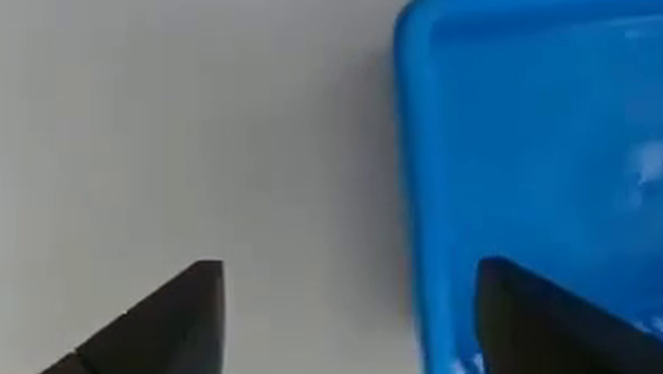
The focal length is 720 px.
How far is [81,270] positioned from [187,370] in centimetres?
12.9

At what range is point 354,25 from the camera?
7.66 inches

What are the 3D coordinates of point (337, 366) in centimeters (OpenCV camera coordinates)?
(0.1, 5.3, 21.7)

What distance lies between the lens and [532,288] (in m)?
0.10

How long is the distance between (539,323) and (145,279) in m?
0.14

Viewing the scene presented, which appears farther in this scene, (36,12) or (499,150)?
(499,150)

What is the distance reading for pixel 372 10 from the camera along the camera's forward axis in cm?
19.5

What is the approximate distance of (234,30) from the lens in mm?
190

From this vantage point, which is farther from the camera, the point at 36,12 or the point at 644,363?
the point at 36,12

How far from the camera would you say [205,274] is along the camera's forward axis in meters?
0.10

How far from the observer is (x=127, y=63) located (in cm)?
18.7

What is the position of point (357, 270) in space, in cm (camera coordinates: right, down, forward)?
(0.7, 2.4, 21.1)

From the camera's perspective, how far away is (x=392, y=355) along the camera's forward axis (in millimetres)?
219

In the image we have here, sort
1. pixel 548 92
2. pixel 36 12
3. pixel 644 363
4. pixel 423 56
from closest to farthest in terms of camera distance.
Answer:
pixel 644 363 < pixel 423 56 < pixel 36 12 < pixel 548 92

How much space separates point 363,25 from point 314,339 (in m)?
0.09

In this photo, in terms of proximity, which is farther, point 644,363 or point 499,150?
point 499,150

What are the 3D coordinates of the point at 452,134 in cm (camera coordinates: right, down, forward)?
(3.3, -1.5, 20.2)

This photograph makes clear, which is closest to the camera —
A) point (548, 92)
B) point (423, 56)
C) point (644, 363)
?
point (644, 363)

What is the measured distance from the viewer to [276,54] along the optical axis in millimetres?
193

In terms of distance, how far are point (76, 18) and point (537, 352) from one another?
14.5 centimetres

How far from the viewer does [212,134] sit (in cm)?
19.5

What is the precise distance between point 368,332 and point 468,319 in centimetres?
2.9

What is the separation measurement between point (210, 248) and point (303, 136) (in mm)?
41
